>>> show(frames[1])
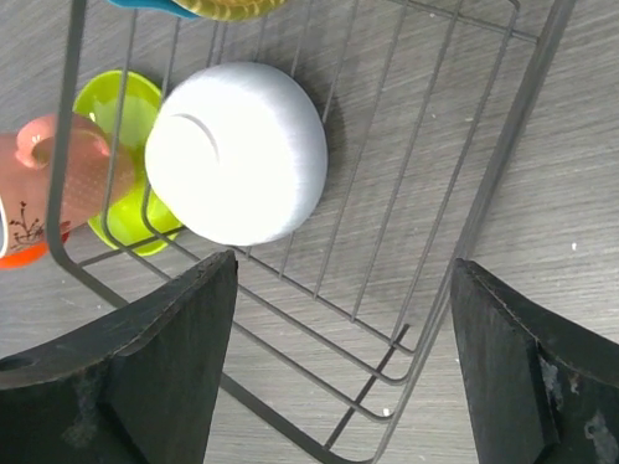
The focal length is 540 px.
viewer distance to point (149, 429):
91 mm.
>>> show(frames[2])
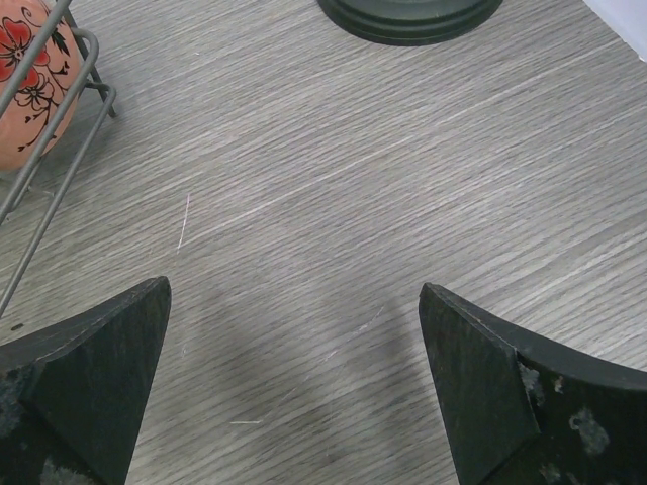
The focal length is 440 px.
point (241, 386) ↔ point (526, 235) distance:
136 mm.
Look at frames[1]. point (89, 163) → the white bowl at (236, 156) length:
138 mm.
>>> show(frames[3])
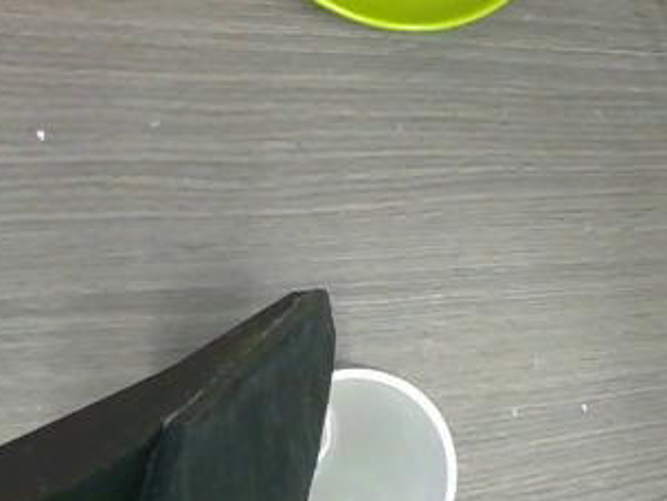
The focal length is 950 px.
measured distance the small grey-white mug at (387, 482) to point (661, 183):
199 mm.
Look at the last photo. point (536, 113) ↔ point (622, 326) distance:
104 mm.
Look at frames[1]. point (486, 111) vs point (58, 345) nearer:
Point (58, 345).
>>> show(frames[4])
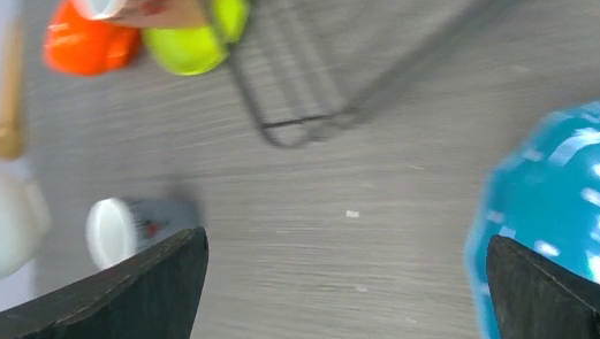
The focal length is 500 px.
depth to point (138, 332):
106 mm.
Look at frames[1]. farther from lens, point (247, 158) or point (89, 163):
Point (89, 163).
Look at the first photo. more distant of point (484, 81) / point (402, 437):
Point (402, 437).
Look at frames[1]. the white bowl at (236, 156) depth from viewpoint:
296 mm.
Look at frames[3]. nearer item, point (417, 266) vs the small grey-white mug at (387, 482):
The small grey-white mug at (387, 482).
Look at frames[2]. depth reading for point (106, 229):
205 mm.
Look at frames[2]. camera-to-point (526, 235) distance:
191 mm.
